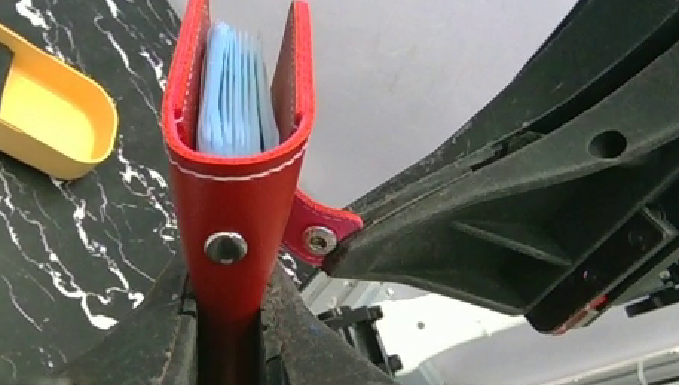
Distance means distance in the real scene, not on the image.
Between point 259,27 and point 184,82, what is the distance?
2.524ft

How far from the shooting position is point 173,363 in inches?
3.21

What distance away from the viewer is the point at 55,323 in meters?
0.495

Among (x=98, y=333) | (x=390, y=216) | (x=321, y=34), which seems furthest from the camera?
(x=321, y=34)

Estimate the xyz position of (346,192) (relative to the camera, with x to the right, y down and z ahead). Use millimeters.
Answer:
(7, 0, 881)

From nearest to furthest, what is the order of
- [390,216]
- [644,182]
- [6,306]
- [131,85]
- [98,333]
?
1. [390,216]
2. [644,182]
3. [6,306]
4. [98,333]
5. [131,85]

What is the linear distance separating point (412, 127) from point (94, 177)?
0.400 m

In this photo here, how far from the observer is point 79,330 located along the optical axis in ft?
1.673

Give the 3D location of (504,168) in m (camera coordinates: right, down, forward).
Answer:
(0.044, -0.007, 0.183)

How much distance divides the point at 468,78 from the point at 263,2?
278mm

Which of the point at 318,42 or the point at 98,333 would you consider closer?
the point at 98,333

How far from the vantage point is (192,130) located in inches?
4.14

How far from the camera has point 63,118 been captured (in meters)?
0.587

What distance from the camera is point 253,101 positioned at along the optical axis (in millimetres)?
111

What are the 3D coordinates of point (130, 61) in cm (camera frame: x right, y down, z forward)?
(-24.3, -15.2, 71.7)

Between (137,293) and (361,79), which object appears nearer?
(137,293)

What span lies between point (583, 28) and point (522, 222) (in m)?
0.059

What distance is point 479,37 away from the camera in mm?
761

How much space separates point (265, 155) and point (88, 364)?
3.8 cm

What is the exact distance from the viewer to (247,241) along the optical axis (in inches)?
4.04

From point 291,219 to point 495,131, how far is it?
0.065 m

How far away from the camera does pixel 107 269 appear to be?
0.562 m

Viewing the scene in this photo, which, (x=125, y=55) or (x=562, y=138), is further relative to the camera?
(x=125, y=55)
